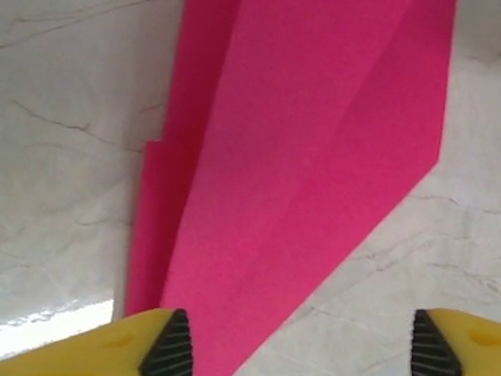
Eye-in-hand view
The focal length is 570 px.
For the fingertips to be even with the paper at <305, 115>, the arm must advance 3.0 inches.
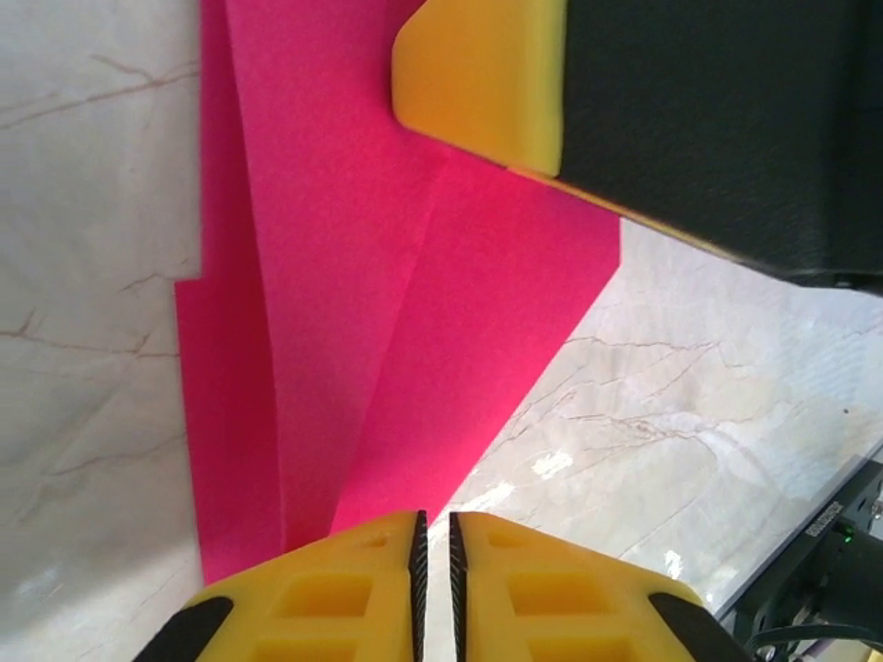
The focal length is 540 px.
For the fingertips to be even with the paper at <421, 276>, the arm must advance 1.5 inches.
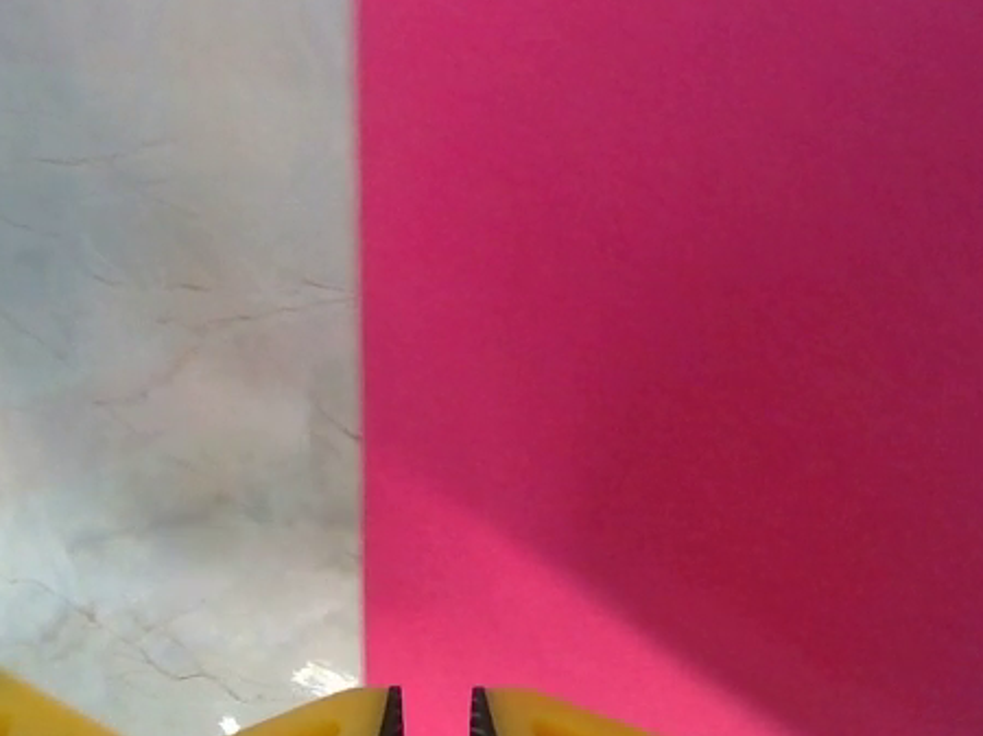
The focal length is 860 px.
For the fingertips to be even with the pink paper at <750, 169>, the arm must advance 1.2 inches.
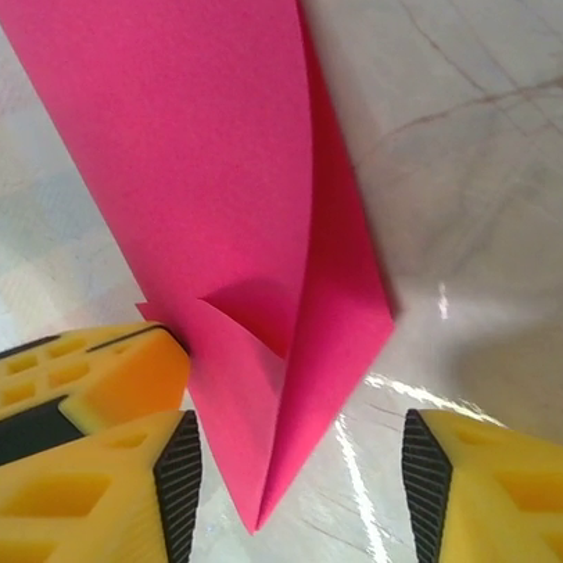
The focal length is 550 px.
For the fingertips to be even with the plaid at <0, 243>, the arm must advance 6.3 inches.
